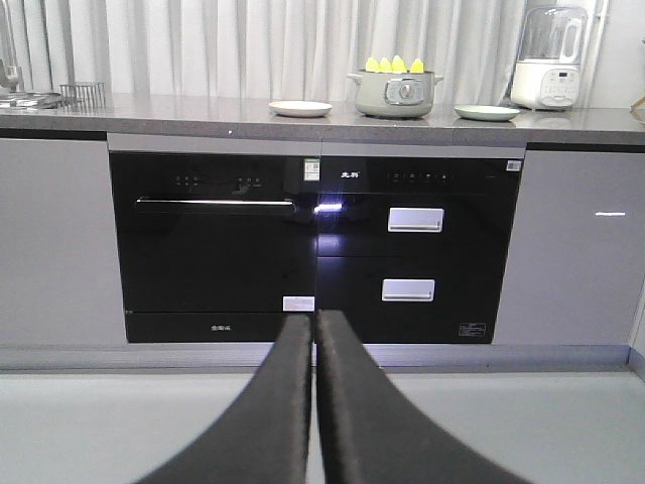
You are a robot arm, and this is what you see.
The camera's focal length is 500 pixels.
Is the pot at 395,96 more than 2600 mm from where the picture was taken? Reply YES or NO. NO
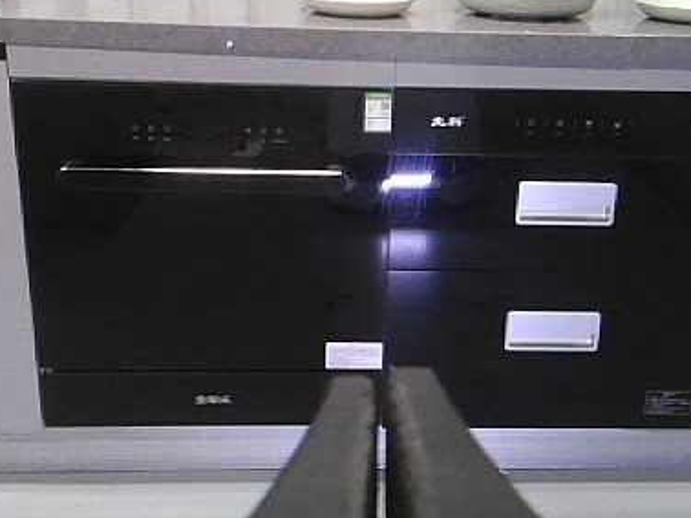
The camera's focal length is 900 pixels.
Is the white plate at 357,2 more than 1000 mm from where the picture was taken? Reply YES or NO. YES
